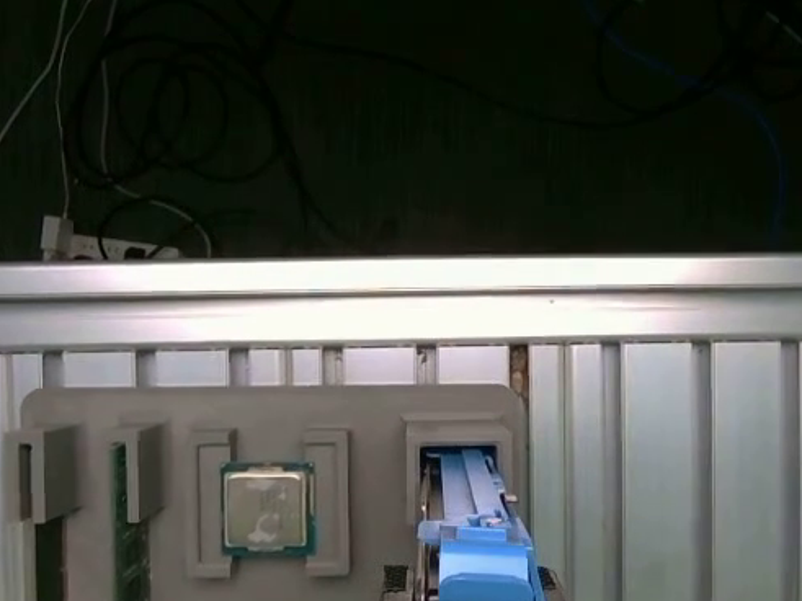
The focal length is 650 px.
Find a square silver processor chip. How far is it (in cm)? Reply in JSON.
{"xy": [267, 503], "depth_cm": 25.6}
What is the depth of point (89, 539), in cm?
26.7
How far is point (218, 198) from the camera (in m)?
1.094
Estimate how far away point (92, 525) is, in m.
0.267
